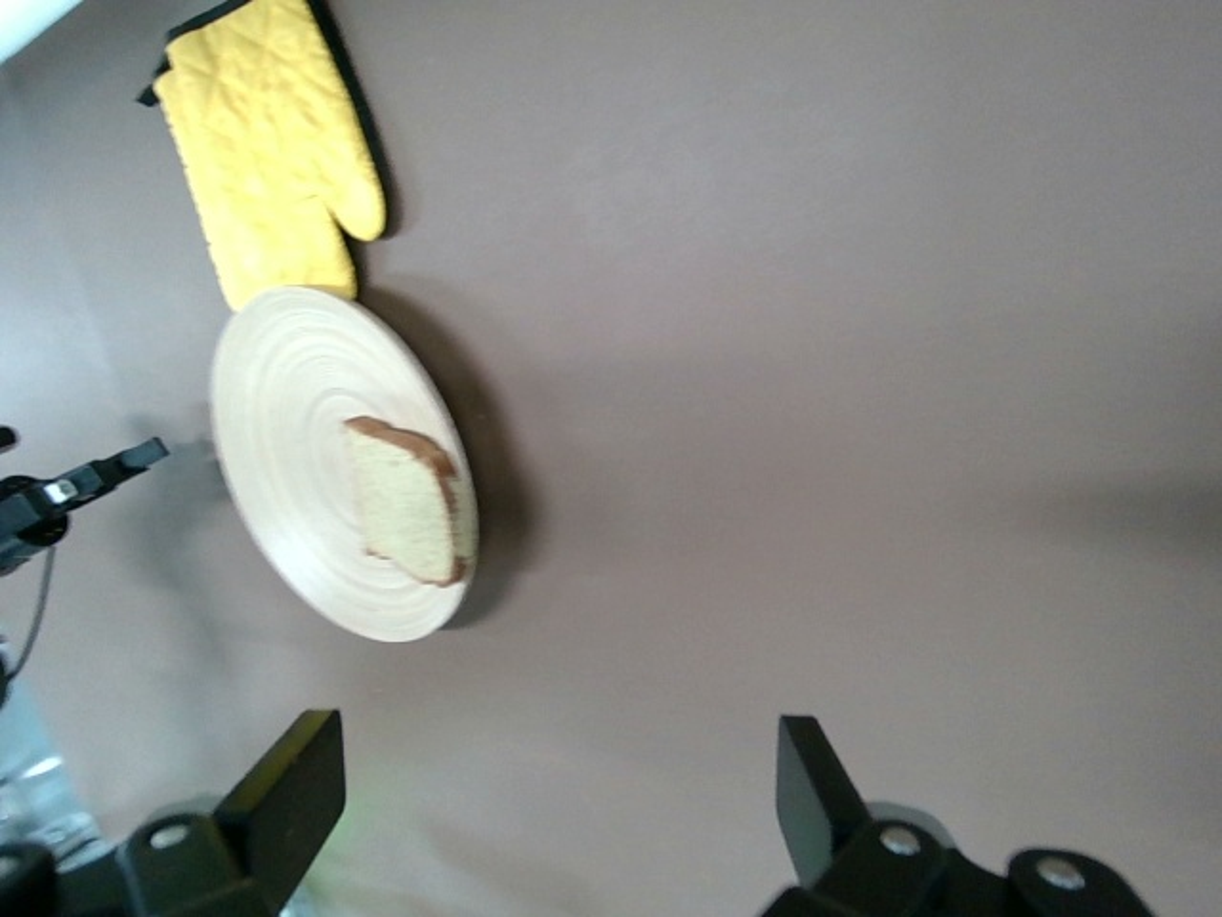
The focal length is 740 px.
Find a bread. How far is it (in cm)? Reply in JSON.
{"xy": [405, 499], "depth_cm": 54.3}
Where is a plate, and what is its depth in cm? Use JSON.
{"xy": [285, 421], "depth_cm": 65.1}
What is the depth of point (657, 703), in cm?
53.6
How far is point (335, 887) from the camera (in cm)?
93.3
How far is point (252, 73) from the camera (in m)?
0.514
